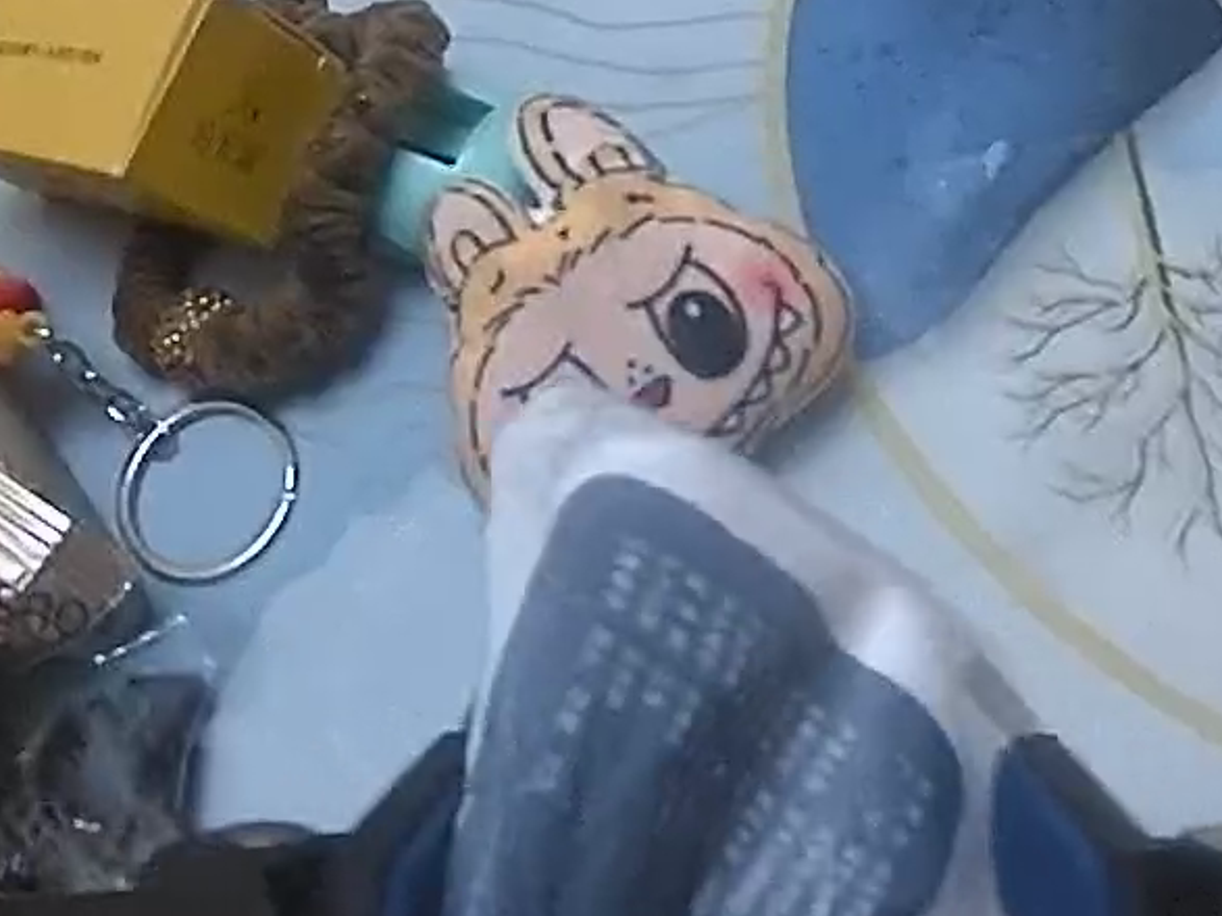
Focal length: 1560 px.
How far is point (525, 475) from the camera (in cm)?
13.5
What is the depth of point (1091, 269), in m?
0.218
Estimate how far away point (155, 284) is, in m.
0.226
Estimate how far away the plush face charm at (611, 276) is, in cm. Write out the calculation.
Physical span ≈ 5.0 cm
Edge pixels: (441, 301), (816, 247)
Span in pixels = √((816 − 441)² + (301 − 247)²) = 379 px
Depth = focal length × physical span ÷ span in pixels = 1560 × 5.0 ÷ 379 = 20.6 cm
